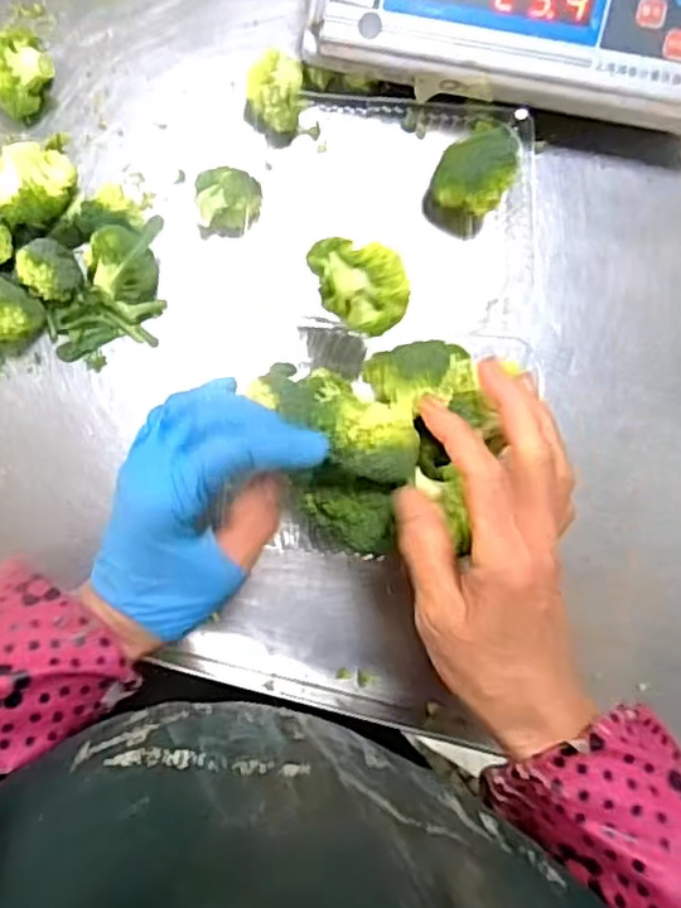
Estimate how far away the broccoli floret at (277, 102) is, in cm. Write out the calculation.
Endpoints: (279, 49), (275, 144)
Actual size ≈ 6.2 cm
Size in pixels = √((279 − 275)² + (144 − 49)²) = 95 px
Focal length ≈ 790 px
Depth = focal length × actual size ÷ size in pixels = 790 × 6.2 ÷ 95 = 51.6 cm
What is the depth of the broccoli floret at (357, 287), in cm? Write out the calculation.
Endpoints: (310, 270), (406, 270)
Actual size ≈ 5.2 cm
Size in pixels = 406 − 310 = 96 px
Depth = focal length × actual size ÷ size in pixels = 790 × 5.2 ÷ 96 = 42.8 cm
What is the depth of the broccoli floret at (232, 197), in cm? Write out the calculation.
Endpoints: (227, 166), (227, 237)
Actual size ≈ 4.5 cm
Size in pixels = 237 − 166 = 71 px
Depth = focal length × actual size ÷ size in pixels = 790 × 4.5 ÷ 71 = 50.1 cm
